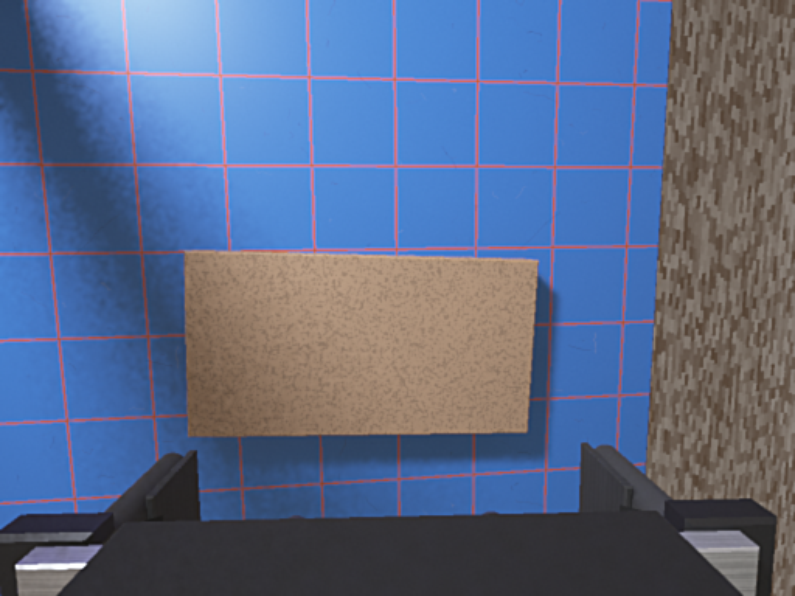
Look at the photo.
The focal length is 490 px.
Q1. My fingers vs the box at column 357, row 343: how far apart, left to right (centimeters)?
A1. left by 1.6

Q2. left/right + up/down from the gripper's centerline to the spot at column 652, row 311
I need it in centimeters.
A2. right by 16.6, up by 2.4

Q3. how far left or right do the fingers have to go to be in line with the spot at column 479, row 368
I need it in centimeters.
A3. right by 5.1

